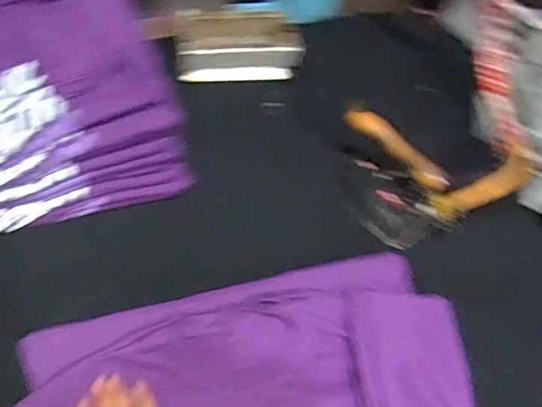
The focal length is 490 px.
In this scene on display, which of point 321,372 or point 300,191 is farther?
point 300,191

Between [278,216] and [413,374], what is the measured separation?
38.1 cm

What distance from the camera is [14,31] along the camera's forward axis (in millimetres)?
726

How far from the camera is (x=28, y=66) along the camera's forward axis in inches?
27.62

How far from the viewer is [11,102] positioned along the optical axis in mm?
686

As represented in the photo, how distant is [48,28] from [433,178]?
25.19 inches

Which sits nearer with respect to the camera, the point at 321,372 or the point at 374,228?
the point at 321,372

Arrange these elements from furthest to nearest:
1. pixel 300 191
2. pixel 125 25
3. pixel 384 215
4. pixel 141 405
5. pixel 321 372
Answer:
pixel 300 191, pixel 384 215, pixel 125 25, pixel 321 372, pixel 141 405

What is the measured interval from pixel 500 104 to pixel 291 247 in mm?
441

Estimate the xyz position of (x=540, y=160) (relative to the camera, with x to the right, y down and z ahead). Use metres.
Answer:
(0.460, -0.073, 0.960)

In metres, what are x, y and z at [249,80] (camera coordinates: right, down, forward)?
(-0.049, -0.245, 0.993)

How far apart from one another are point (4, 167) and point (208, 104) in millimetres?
443

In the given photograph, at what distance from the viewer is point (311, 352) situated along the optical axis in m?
0.666

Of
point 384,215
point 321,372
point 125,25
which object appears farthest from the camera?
point 384,215

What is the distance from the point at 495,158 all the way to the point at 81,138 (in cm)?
66.1

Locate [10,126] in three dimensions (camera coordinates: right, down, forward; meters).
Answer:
(-0.388, -0.116, 0.674)

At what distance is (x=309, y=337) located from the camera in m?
0.673

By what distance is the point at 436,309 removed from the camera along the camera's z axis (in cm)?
72.8

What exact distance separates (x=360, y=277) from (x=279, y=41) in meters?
0.501

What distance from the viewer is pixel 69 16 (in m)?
0.748

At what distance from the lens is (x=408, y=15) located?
121.4cm

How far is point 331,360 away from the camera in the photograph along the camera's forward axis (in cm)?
66.6

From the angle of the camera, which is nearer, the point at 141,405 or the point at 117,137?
the point at 141,405
